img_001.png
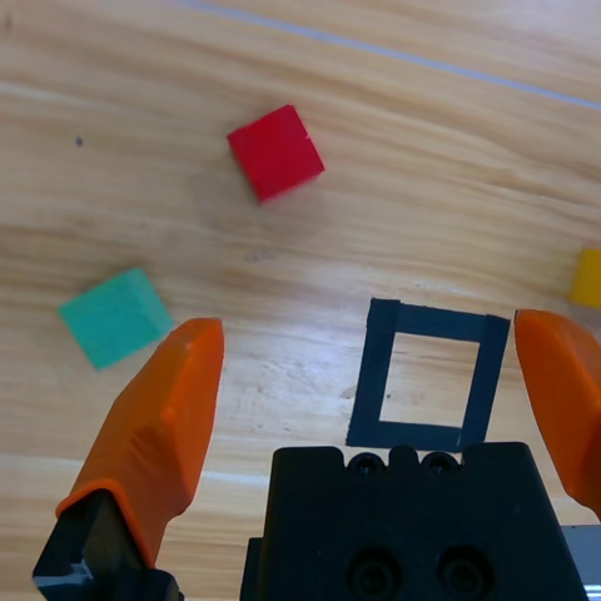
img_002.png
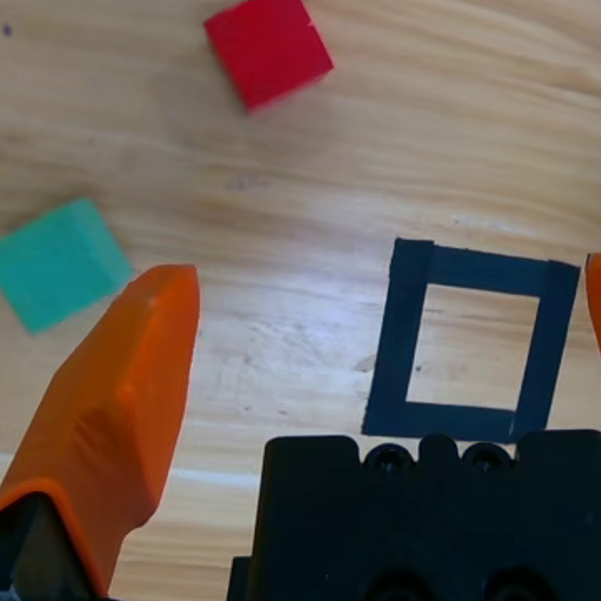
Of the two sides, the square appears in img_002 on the left.
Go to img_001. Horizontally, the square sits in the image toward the left.
